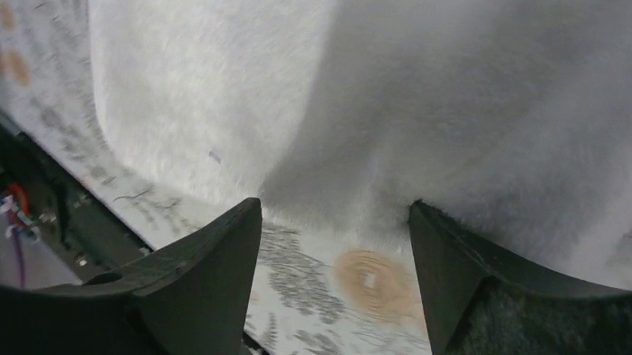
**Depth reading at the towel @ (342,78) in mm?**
146

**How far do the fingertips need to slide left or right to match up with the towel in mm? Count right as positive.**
3

